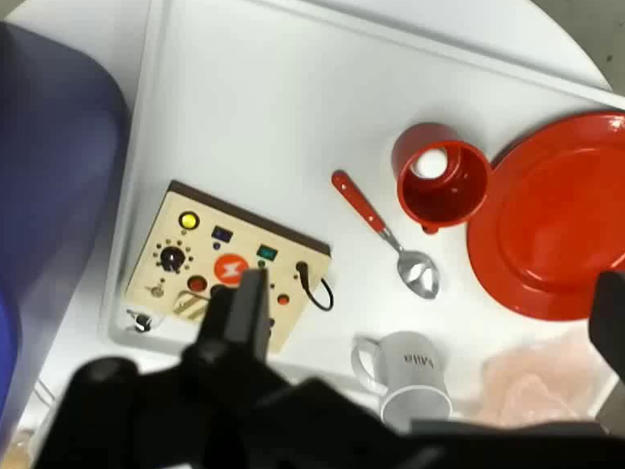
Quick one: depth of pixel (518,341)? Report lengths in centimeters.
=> 76.5 centimeters.
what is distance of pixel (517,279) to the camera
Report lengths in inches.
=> 27.7 inches.
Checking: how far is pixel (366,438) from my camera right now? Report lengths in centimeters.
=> 8.7 centimeters.
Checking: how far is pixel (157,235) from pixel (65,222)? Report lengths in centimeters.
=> 26.1 centimeters.
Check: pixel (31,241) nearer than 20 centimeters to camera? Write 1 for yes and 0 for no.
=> 0
